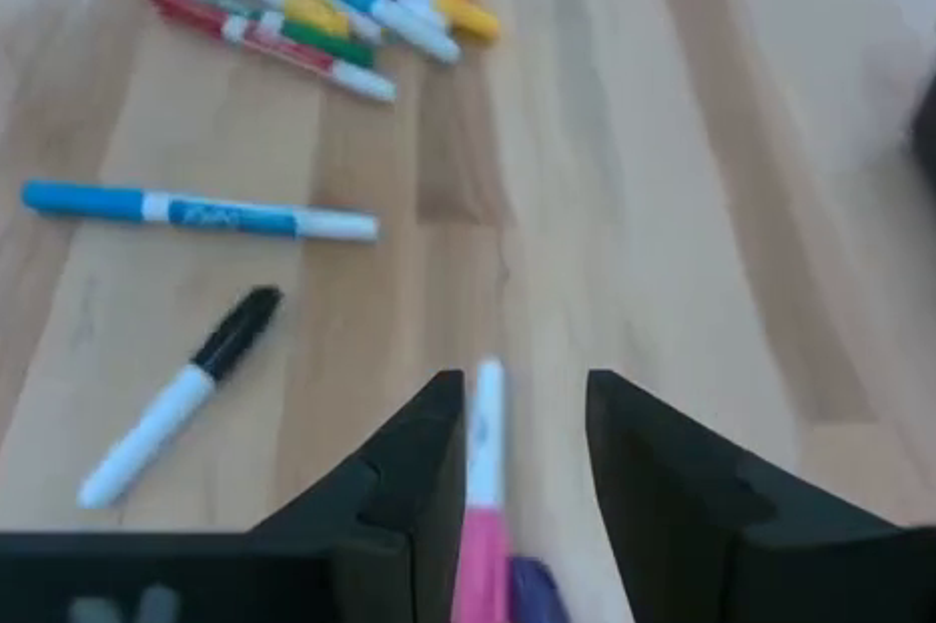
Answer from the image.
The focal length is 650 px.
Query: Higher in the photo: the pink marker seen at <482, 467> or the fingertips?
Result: In the photo, the fingertips appear higher than the pink marker seen at <482, 467>.
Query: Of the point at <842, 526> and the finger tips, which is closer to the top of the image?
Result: The finger tips are nearer the top of the image than the point at <842, 526>.
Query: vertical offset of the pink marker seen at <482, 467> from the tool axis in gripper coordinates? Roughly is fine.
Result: It's 3 inches down in the gripper's frame.
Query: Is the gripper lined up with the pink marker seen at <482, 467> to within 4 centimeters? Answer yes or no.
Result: No
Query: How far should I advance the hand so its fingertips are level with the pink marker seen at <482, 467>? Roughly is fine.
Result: It's 3 inches.
